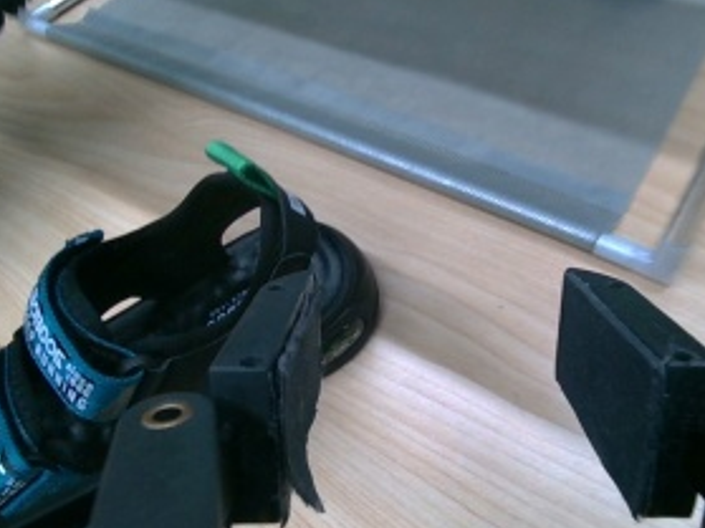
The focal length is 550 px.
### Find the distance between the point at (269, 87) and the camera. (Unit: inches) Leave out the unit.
14

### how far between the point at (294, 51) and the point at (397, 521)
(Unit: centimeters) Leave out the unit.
30

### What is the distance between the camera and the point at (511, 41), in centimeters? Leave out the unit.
35

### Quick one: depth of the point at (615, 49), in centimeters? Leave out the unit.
32

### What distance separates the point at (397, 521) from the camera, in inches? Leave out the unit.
8

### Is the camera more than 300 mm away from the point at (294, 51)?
yes

